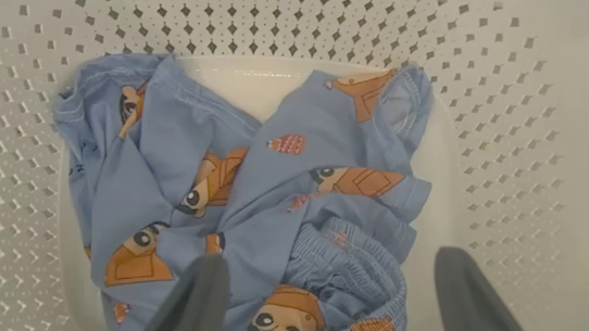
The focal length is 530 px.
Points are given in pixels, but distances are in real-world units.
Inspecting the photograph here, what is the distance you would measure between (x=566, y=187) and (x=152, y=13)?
233 millimetres

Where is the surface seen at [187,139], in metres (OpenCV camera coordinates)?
(-0.062, -0.015, 0.320)

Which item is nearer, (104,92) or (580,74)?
(580,74)

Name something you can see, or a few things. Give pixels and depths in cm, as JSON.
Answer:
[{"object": "clothes", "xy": [260, 215], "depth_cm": 27.7}]

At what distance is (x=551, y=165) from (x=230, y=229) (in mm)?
167

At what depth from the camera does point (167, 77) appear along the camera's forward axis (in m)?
0.33

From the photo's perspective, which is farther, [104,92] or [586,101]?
[104,92]

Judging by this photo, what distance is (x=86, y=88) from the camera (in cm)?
31.9

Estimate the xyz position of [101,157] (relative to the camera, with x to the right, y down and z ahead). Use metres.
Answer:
(-0.110, -0.004, 0.316)

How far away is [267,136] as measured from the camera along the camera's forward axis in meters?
0.32

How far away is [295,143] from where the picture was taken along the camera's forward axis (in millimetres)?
313

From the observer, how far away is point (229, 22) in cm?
31.0

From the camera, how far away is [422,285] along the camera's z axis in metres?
0.33

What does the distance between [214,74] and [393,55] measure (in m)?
0.12

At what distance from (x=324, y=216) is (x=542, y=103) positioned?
0.13 metres

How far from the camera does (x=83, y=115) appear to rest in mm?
316

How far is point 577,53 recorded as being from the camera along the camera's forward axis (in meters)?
0.24
